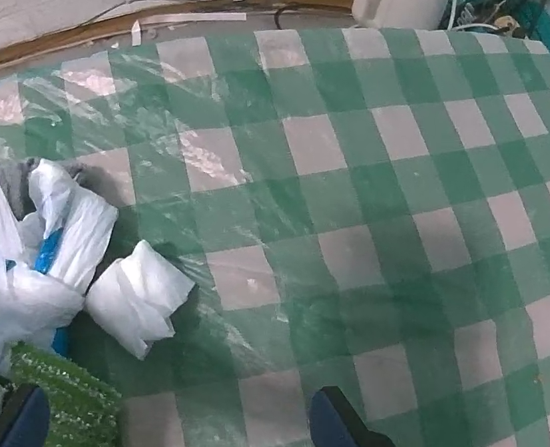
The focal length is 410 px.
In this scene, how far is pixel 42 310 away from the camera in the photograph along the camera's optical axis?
0.153 m

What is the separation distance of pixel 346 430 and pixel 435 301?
0.143 metres

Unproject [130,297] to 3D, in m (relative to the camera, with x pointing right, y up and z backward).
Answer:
(-0.061, -0.031, -0.165)

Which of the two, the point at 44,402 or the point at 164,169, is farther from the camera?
the point at 164,169

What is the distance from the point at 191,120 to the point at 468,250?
0.578 feet

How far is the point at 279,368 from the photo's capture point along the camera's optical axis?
0.190m

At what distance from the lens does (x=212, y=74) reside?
231 millimetres

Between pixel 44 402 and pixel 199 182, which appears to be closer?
pixel 44 402

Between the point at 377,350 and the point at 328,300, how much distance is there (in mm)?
36

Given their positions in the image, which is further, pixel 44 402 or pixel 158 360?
pixel 158 360

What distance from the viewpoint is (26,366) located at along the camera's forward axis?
143mm

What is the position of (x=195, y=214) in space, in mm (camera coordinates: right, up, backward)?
(-41, 5, -212)

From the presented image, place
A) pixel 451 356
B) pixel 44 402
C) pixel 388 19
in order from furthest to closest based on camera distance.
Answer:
1. pixel 388 19
2. pixel 451 356
3. pixel 44 402

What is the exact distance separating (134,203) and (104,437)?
120mm

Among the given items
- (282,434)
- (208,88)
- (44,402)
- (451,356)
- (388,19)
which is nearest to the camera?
(44,402)

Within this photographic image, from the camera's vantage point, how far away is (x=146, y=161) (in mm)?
216

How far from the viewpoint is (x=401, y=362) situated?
0.198 meters

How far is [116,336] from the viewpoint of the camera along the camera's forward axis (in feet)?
0.548

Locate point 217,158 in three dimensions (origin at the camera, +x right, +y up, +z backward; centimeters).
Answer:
(-3.1, 3.6, -22.3)

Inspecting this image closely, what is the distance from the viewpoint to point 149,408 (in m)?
0.173

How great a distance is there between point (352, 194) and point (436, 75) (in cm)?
11.9

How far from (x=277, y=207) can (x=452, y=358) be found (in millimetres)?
126

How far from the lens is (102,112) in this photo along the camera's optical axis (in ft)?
0.715
